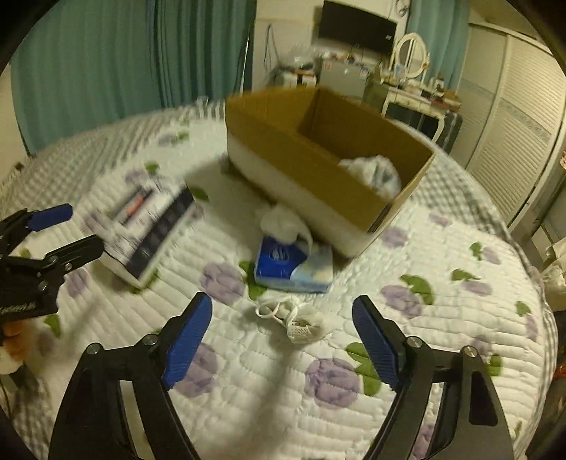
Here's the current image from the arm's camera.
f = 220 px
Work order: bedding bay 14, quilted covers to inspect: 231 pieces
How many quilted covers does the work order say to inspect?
The work order says to inspect 231 pieces.

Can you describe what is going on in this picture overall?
Black gripper fingers with blue pads reach over a bed with a white quilted cover patterned with purple flowers and green leaves. An open box and a few small items lie on the bed, and another gripper is visible at the left. Behind it are green curtains, a dark screen on the wall and a small table with a mirror.

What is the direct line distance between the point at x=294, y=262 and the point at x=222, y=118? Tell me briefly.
My estimate is 34.8 centimetres.

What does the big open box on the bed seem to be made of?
It seems to be made of cardboard.

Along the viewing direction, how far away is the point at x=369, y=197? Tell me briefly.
It's about 15.3 centimetres away.

